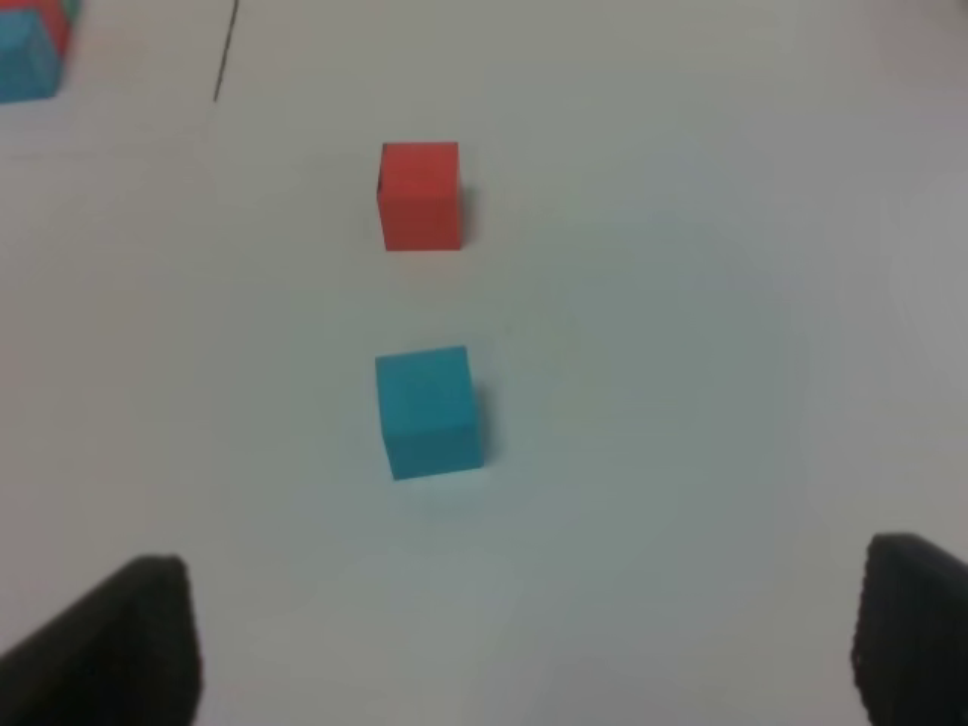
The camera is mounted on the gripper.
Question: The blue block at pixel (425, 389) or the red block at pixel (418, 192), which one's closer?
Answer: blue block

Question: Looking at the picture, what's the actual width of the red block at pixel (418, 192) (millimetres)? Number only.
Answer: 40

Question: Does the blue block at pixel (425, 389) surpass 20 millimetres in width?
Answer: Yep.

